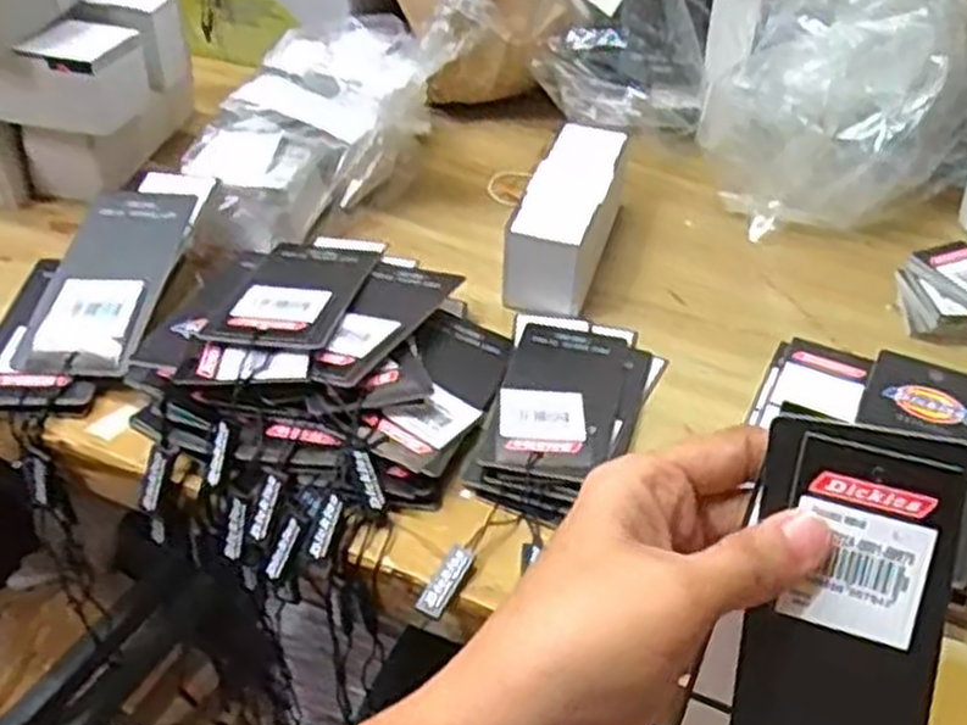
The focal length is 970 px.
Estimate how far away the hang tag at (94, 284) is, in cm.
42.7
